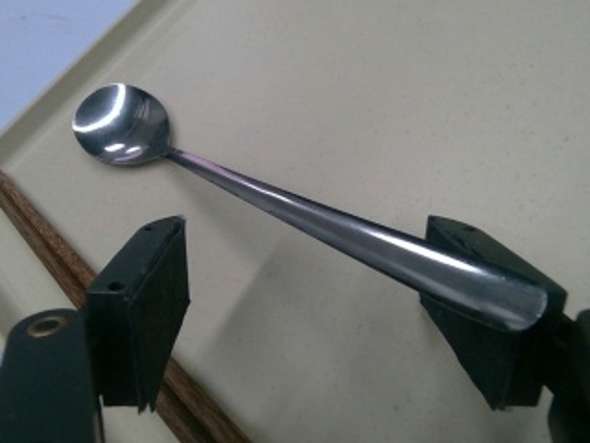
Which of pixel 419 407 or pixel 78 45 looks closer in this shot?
pixel 419 407

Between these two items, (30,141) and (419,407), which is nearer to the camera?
(419,407)

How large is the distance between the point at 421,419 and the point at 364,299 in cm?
3.3

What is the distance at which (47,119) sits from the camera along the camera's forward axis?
7.37 inches

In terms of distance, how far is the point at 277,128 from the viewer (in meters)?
0.153

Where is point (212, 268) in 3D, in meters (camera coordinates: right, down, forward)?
(-0.027, 0.016, 0.132)

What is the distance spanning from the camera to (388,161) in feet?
0.445

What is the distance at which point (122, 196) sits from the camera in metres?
0.155

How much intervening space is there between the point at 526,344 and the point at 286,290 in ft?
0.222

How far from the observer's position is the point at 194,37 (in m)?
0.192

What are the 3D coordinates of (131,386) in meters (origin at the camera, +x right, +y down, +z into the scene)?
(-0.029, 0.029, 0.069)

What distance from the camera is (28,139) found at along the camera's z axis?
184 millimetres

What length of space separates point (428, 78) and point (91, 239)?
0.140 m

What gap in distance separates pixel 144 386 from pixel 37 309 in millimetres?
96

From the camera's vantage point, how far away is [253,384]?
4.42 inches

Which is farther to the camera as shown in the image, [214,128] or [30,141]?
[30,141]

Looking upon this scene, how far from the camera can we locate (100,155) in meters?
0.159
